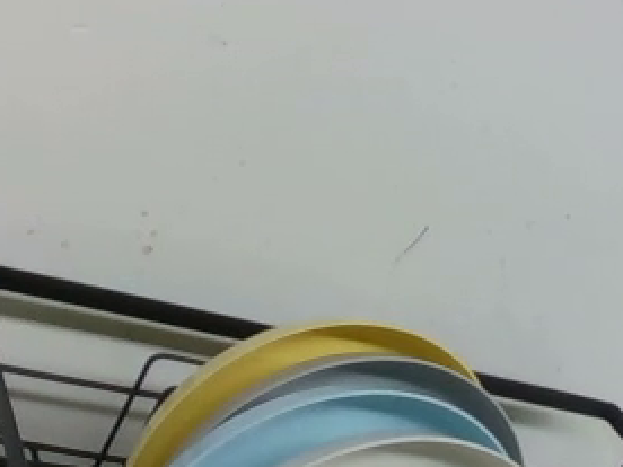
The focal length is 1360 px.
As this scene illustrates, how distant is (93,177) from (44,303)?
2.97 inches

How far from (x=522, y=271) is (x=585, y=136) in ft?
0.303

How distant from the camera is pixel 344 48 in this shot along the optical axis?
2.289 feet

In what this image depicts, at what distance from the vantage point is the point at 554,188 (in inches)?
30.86

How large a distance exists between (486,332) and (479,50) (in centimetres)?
19.3

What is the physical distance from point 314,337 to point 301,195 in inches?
5.09

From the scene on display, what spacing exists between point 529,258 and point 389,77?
160mm

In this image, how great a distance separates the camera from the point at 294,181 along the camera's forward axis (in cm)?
73.5

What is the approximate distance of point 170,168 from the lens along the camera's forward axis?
70.9 centimetres

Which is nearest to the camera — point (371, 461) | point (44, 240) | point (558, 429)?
point (371, 461)

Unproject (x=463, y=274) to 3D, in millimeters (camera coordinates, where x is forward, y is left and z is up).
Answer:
(802, -90, -24)

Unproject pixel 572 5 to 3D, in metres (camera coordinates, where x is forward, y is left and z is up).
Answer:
(0.721, -0.136, 0.119)

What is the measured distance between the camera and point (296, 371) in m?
0.588

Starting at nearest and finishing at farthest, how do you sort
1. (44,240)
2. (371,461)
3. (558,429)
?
(371,461)
(44,240)
(558,429)

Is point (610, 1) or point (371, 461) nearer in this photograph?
point (371, 461)

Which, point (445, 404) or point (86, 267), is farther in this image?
point (86, 267)

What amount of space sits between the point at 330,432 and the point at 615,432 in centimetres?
40.8

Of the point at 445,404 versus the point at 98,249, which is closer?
the point at 445,404

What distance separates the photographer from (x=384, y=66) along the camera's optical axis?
710mm

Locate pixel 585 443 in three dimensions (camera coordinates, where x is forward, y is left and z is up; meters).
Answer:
(0.919, -0.186, -0.143)

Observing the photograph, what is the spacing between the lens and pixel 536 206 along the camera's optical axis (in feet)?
2.584

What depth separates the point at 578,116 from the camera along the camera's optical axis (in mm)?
761

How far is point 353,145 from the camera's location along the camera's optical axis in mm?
733
